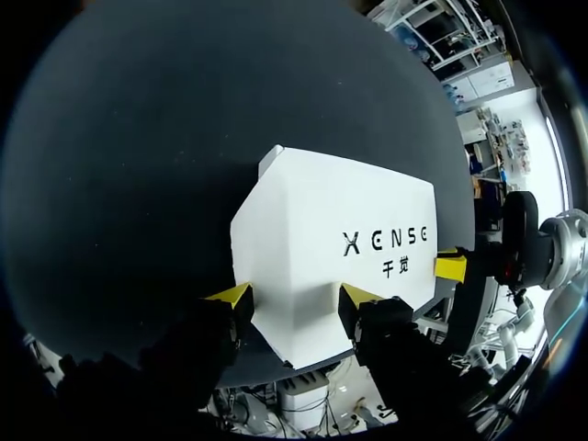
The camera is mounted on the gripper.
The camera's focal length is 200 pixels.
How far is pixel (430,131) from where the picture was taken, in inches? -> 11.4 inches.
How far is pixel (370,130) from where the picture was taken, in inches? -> 8.0 inches.
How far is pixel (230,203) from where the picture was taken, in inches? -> 5.2 inches.
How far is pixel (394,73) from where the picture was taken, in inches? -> 10.3 inches.
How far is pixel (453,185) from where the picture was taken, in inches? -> 12.5 inches.
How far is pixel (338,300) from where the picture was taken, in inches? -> 4.3 inches.
